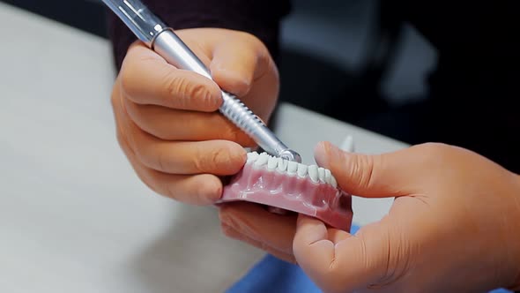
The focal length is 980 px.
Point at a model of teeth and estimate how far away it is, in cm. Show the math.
Location: (291, 189)
Opposite edges: (236, 175), (349, 205)
Size in the image = √((349 − 236)² + (205 − 175)²) = 117 px
True size ≈ 6.2 cm
Distance = focal length × true size ÷ size in the image = 980 × 6.2 ÷ 117 = 51.9 cm
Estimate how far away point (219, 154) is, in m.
0.542
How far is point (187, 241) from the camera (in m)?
0.624
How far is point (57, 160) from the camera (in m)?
0.676
